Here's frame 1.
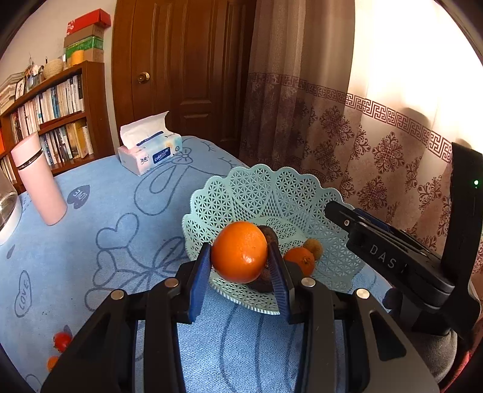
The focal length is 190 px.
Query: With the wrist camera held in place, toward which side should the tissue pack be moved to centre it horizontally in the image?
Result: Right.
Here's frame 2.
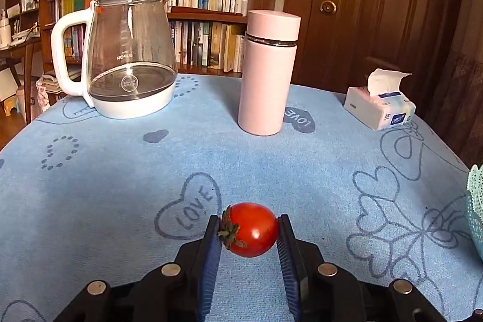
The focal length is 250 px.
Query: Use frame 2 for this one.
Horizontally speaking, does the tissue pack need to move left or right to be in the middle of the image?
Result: Left.
